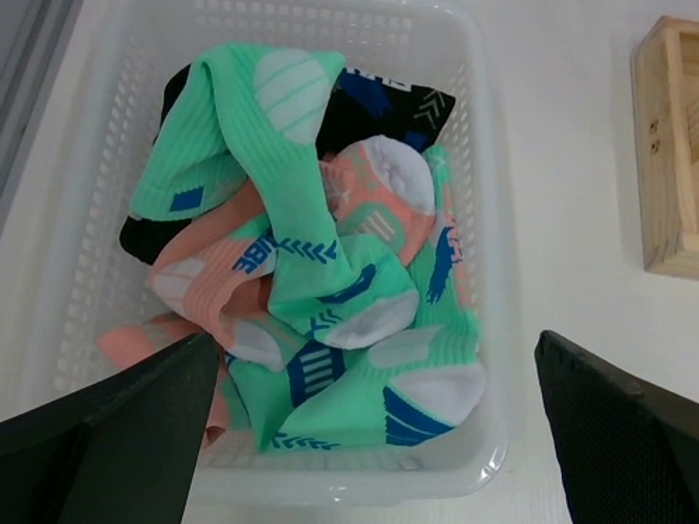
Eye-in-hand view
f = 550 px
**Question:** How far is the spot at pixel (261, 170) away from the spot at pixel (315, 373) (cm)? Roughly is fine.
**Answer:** 13 cm

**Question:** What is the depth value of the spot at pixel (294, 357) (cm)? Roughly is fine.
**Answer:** 34 cm

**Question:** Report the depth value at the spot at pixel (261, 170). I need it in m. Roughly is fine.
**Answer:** 0.31 m

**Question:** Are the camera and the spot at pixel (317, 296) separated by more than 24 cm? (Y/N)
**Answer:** Y

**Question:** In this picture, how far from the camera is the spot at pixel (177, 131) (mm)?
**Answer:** 303 mm

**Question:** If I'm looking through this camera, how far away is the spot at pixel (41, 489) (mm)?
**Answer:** 76 mm

